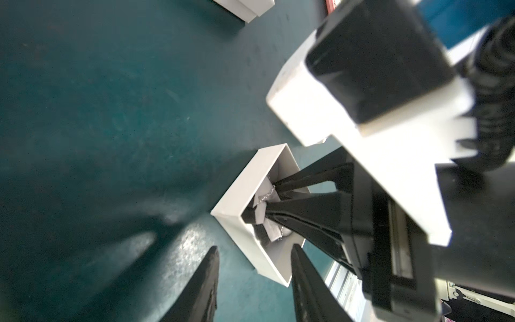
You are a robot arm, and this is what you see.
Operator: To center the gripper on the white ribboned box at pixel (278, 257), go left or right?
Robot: Right.
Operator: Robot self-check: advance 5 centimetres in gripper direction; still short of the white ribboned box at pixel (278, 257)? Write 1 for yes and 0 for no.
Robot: 0
